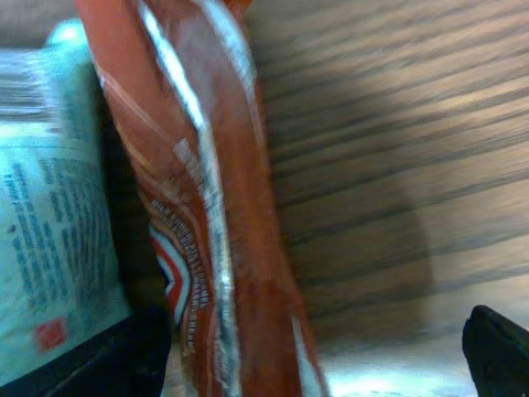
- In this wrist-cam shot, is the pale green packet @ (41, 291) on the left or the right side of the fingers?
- left
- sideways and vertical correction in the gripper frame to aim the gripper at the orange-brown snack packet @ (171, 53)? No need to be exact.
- left: 3 centimetres, up: 7 centimetres
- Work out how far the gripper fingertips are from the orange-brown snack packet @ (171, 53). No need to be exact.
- 7 centimetres
